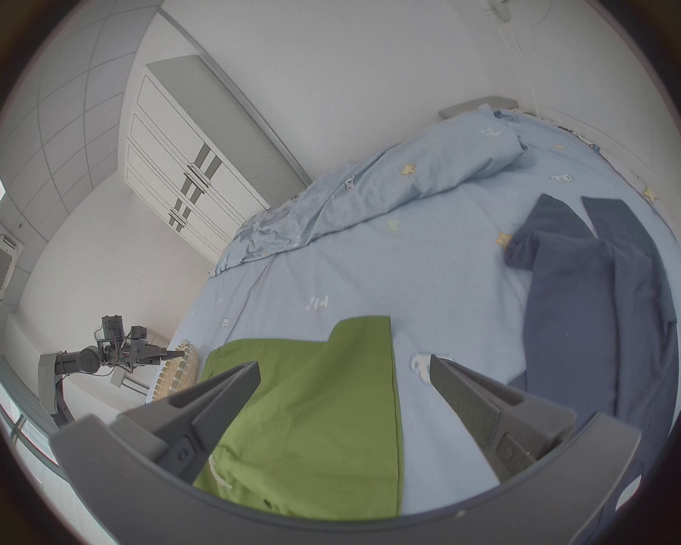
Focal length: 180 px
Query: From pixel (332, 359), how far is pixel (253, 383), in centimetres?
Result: 15 cm
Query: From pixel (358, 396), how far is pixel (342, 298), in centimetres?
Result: 16 cm
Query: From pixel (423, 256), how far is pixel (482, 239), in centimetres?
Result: 10 cm
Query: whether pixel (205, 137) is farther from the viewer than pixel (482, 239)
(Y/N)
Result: Y
